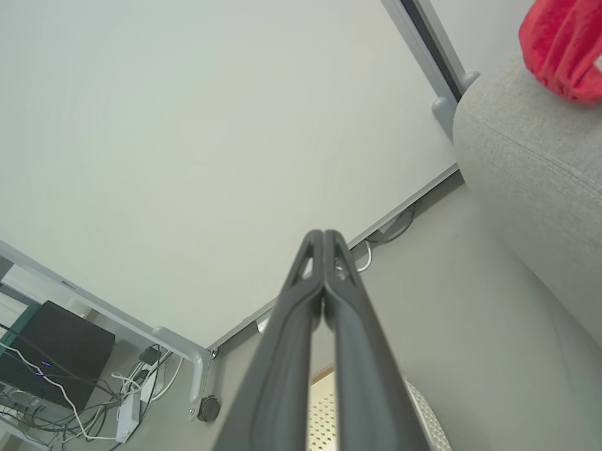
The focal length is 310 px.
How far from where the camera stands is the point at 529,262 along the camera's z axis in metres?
0.36

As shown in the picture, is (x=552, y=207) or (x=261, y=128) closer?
(x=552, y=207)

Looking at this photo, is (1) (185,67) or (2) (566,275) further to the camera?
(1) (185,67)

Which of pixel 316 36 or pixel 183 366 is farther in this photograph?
pixel 183 366

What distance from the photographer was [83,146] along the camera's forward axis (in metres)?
0.64

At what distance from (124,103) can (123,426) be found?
3.787 feet

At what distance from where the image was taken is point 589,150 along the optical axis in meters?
0.20

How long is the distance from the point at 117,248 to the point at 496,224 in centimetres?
80.2

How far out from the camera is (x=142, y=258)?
787 millimetres

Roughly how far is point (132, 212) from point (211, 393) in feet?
1.91

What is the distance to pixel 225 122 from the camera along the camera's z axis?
2.072 ft

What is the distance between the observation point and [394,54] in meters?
0.58

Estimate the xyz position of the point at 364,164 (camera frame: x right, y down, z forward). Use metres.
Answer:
(0.145, -0.141, 0.695)

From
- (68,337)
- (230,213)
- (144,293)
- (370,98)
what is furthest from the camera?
(68,337)

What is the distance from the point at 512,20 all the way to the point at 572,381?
651 millimetres

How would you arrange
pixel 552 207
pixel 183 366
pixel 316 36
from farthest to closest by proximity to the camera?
1. pixel 183 366
2. pixel 316 36
3. pixel 552 207

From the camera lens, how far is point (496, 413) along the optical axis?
42.1 centimetres

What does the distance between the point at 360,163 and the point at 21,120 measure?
683 mm

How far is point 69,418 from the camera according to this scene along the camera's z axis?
4.897ft

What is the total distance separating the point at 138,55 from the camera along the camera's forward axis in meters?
0.56

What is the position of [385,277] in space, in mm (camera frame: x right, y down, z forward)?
(210, 129, 752)

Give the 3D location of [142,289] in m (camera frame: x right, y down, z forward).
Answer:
(-0.415, 0.167, 0.836)

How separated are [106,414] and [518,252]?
5.455 feet
